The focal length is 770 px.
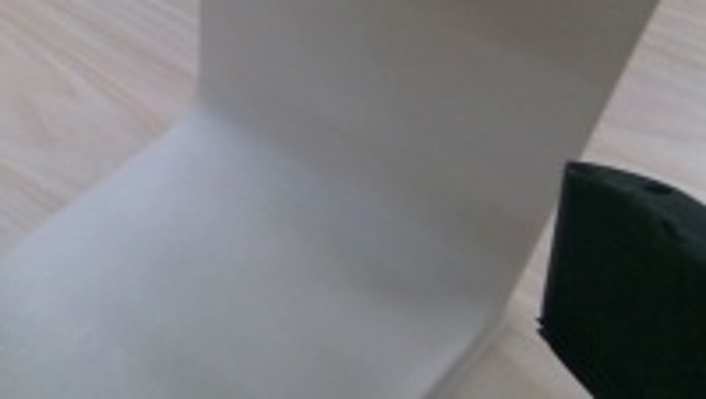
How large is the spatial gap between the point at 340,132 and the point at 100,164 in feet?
0.260

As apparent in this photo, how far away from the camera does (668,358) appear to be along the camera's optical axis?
0.287 feet

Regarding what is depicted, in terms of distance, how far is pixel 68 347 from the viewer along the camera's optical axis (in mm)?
174

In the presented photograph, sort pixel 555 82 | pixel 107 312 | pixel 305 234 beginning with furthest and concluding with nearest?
pixel 305 234 → pixel 107 312 → pixel 555 82

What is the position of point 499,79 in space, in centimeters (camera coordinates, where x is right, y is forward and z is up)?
(2.9, 16.3, 2.4)

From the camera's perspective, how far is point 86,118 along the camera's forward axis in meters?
0.238

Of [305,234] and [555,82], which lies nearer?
[555,82]

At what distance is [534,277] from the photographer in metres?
0.220

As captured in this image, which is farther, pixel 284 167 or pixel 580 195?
pixel 284 167

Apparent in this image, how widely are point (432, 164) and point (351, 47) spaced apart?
0.108 feet

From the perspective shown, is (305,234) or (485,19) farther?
(305,234)

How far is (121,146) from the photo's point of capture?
232mm

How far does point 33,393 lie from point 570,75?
131 millimetres

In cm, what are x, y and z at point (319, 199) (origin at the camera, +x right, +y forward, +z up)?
(-1.0, 20.8, 0.0)

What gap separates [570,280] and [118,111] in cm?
17.8

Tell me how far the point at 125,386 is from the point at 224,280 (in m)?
0.037

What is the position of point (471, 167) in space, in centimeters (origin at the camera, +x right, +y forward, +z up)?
(2.5, 17.9, 0.7)

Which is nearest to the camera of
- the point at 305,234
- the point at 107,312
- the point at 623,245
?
the point at 623,245

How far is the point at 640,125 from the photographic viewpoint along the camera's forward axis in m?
0.269

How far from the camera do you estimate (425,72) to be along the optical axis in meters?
0.172

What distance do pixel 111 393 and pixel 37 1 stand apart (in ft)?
0.570

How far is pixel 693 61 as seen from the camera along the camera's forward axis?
0.295 metres

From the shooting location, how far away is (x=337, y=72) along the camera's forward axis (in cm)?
18.7
